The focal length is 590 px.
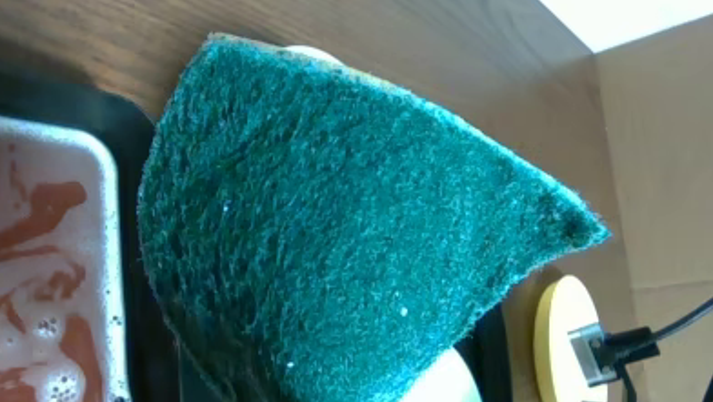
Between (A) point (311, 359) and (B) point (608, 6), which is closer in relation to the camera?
(A) point (311, 359)

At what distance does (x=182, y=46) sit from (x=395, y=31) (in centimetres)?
24.7

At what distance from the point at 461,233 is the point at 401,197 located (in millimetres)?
11

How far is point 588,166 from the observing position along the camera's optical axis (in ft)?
3.00

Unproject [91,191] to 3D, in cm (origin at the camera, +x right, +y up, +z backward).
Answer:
(-11.6, 0.4, -25.2)

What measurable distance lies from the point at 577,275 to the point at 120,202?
0.65 m

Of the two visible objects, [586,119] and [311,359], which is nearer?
[311,359]

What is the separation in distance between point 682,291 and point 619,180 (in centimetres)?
19.6

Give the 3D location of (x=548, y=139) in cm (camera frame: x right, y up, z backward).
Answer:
(24.9, 8.0, -79.9)

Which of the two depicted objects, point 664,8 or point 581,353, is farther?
point 664,8

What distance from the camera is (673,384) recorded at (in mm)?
893

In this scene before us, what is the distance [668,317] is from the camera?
917mm

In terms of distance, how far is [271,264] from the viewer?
89 mm

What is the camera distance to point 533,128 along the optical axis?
2.500 feet

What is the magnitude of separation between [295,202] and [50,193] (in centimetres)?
18.8

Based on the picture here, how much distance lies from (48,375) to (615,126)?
0.97m

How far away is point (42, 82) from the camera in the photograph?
0.757 feet

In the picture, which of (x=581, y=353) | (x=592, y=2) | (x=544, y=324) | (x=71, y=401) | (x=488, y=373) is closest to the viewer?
(x=71, y=401)

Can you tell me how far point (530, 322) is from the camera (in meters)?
0.64

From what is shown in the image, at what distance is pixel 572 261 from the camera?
2.530 ft

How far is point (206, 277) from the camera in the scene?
90 millimetres

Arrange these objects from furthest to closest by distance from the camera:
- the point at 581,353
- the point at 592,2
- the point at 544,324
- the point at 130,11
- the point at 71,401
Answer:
the point at 592,2 → the point at 544,324 → the point at 581,353 → the point at 130,11 → the point at 71,401

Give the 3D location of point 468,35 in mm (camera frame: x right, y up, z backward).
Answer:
(118, 176, -652)
